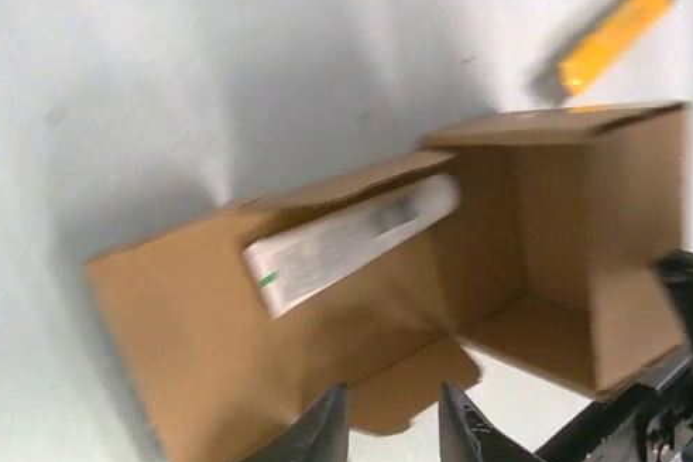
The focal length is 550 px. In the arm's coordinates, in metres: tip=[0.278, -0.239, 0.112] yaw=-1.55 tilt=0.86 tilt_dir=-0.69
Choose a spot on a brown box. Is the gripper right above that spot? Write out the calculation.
Brown box: pixel (535, 276)
Spot straight below the gripper: (244, 306)
Offset right in the picture ≈ 0.172 m
Offset up in the picture ≈ -0.008 m, ignoring height (the point only appears above the landing spot because of the viewpoint)
Picture right, in the arm's axes = (cos(yaw), sin(yaw)) = (cos(-1.55), sin(-1.55)) = (0.021, -1.000)
Picture up, in the arm's axes = (-sin(yaw), cos(yaw)) = (1.000, 0.021)
Move = offset right × picture right + offset up × picture up = 0.172 × (0.021, -1.000) + (-0.008) × (1.000, 0.021) = (-0.004, -0.172) m
New position = tip + move = (0.278, -0.239) + (-0.004, -0.172) = (0.274, -0.411) m
Length of the move = √((-0.004)² + (-0.172)²) = 0.172 m
Lined up (within 0.02 m)? 0.172 ≥ 0.02, so no
